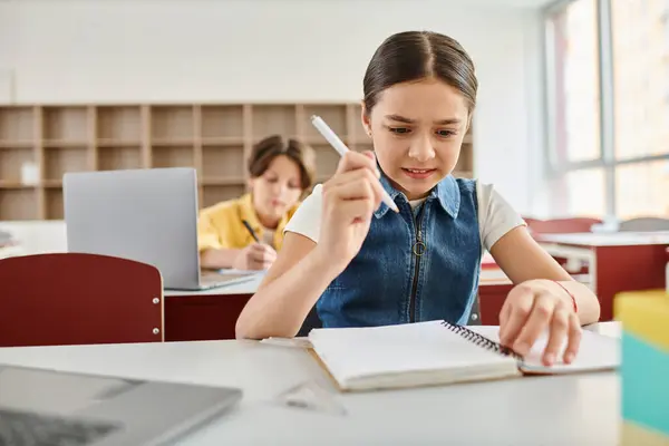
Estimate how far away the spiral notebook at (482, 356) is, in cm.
70.6
